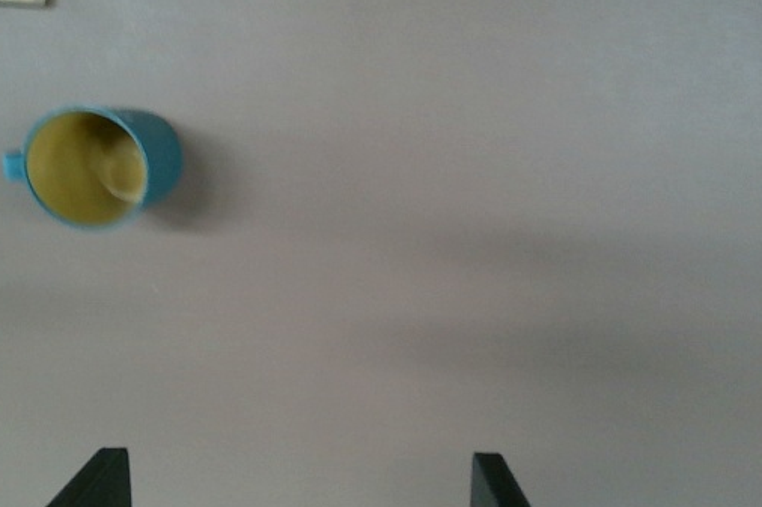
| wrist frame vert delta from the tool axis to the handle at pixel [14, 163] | up: 9.3 cm |
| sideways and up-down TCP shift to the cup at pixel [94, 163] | left: 18.8 cm, up: 9.5 cm |
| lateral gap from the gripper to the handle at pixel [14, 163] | left: 21.1 cm |
